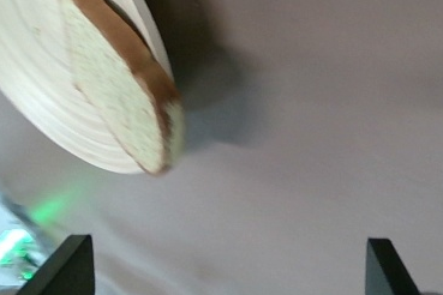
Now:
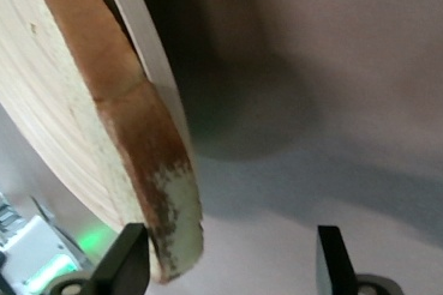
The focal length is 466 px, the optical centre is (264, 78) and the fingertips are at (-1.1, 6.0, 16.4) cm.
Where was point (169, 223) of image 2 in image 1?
[171, 131]
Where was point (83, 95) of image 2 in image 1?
[113, 70]
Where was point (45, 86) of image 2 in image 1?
[41, 73]
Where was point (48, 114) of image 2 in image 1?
[44, 93]
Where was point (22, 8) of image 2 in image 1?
[28, 17]
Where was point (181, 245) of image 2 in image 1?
[175, 145]
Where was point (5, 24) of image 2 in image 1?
[9, 29]
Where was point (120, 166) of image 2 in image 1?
[146, 104]
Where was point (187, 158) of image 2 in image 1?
[177, 98]
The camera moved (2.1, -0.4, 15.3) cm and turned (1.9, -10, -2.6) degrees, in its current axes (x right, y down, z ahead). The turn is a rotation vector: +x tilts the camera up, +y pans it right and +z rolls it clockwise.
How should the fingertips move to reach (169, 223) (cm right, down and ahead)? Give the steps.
Match in image 1: (171, 131)
Lens distortion: small
Corrected for the turn = (171, 131) rotated by (-1.9, 10, 2.6) degrees = (251, 143)
Shift in x = 251 - 169 = 82 px
Pixels from centre = 251 - 264 = -13 px
Depth = (focal length · move right - pixels from centre · move ahead) / shift = (466 · 2.1 - (-13) · 15.3) / 82 = (978.6 - (-198.9)) / 82 = 1177.5 / 82 = 14.4 cm
Right of the camera = (x - centre x) · depth / focal length = (169 - 264) · 14.4 / 466 = -2.9 cm
Down from the camera = (y - centre y) · depth / focal length = (223 - 78) · 14.4 / 466 = 4.5 cm
From the fingertips = (right, down, depth) - fingertips = (-2.9, 4.5, 14.4) - (-1.1, 6.0, 16.4) = (-1.8, -1.5, -2.0) cm
Would the fingertips close on that exact spot? maybe
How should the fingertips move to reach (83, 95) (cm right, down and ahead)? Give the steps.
Match in image 1: (113, 70)
Lens distortion: small
Corrected for the turn = (113, 70) rotated by (-1.9, 10, 2.6) degrees = (199, 81)
Shift in x = 199 - 83 = 116 px
Pixels from centre = 199 - 264 = -65 px
Depth = (focal length · move right - pixels from centre · move ahead) / shift = (466 · 2.1 - (-65) · 15.3) / 116 = (978.6 - (-994.5)) / 116 = 1973.1 / 116 = 17.0 cm
Right of the camera = (x - centre x) · depth / focal length = (83 - 264) · 17.0 / 466 = -6.6 cm
Down from the camera = (y - centre y) · depth / focal length = (95 - 78) · 17.0 / 466 = 0.6 cm
From the fingertips = (right, down, depth) - fingertips = (-6.6, 0.6, 17.0) - (-1.1, 6.0, 16.4) = (-5.5, -5.4, 0.6) cm
Would the fingertips close on that exact spot? no
